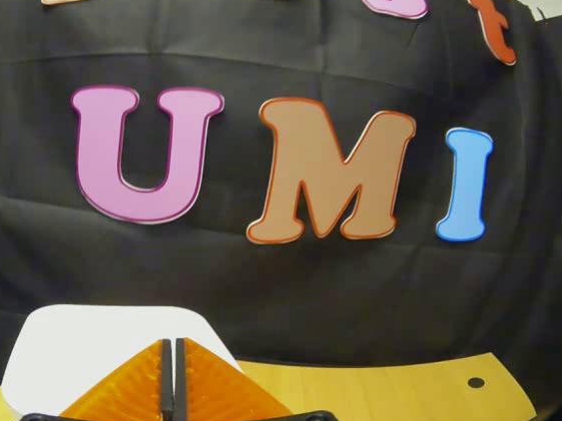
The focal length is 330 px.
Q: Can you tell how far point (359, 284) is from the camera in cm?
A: It's 67.5 cm away.
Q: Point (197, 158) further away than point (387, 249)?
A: No.
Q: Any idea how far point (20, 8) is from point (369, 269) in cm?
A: Roughly 109.8 cm in a straight line.
